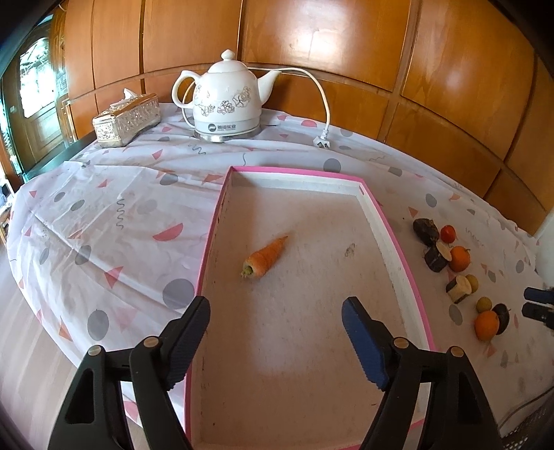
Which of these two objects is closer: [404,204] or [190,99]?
[404,204]

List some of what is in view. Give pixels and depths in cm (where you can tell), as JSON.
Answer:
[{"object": "desk", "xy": [104, 225], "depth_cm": 21.7}, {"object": "fruits", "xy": [460, 258]}, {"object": "glazed white ceramic kettle", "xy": [224, 99], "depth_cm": 32.6}, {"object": "single tapered carrot", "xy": [265, 257], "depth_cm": 18.4}, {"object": "embossed metallic tissue box", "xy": [125, 120], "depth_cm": 35.7}, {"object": "pink-rimmed tray", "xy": [323, 277], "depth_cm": 19.9}]

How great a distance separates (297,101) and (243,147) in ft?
0.721

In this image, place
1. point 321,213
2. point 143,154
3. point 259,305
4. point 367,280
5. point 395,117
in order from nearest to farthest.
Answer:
1. point 259,305
2. point 367,280
3. point 321,213
4. point 143,154
5. point 395,117

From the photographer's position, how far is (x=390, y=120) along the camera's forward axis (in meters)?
0.390

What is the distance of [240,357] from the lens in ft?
0.468

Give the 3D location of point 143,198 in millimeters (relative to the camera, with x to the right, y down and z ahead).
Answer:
(-189, -61, 258)

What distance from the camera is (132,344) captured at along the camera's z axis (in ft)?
0.441

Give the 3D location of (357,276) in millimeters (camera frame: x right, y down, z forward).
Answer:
(84, 36, 203)

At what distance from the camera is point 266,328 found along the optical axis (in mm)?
161

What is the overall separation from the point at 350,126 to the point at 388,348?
50.9cm

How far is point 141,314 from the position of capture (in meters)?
0.153

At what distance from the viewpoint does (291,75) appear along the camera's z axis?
0.388 metres

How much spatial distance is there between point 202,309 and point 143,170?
309 millimetres

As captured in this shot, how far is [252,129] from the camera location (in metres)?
0.410

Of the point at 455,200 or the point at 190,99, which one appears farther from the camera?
the point at 190,99

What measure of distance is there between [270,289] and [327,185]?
0.175 meters

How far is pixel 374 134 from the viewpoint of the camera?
0.431 metres
